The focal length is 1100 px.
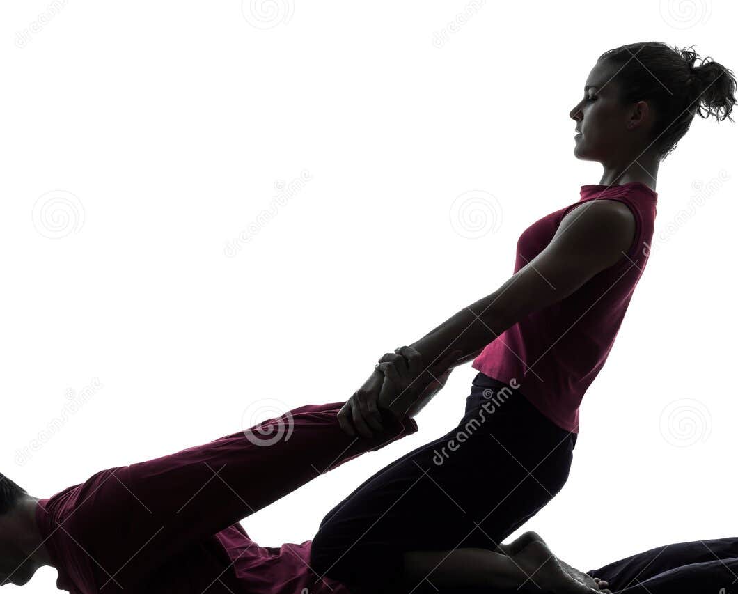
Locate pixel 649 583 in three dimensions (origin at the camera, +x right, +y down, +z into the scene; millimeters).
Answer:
(493, 503, 1919)

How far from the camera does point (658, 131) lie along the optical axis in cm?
203

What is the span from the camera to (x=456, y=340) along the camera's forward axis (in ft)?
5.95

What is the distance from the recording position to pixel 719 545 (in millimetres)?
2169

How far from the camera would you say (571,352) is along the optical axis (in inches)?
75.3

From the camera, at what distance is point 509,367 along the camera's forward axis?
194cm

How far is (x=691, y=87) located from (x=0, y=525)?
1.48 meters

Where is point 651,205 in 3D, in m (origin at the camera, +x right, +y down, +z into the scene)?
(0.50, -0.16, 1.97)

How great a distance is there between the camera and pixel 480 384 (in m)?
1.99

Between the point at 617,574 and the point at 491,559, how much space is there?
42 cm

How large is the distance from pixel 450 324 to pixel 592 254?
0.88 ft

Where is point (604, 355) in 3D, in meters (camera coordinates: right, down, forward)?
(0.42, 0.10, 1.97)

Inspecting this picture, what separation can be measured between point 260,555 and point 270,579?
0.33ft

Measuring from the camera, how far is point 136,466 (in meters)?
1.90

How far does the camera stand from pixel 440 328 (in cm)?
183

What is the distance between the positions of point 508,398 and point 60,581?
0.87 metres

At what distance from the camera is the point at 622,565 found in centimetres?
223

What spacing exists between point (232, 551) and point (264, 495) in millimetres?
225

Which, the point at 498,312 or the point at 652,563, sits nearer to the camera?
the point at 498,312
